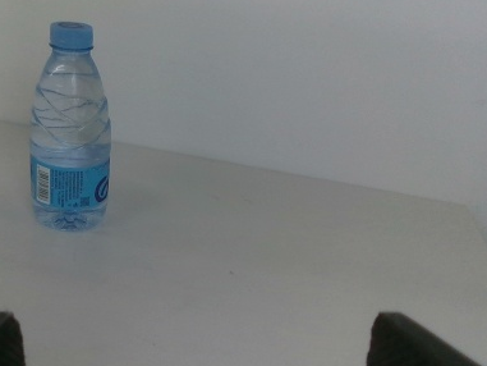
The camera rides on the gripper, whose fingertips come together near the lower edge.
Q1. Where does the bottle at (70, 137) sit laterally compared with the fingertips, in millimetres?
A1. 84 millimetres left

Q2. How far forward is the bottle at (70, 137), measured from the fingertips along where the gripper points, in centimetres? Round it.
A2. ~33 centimetres

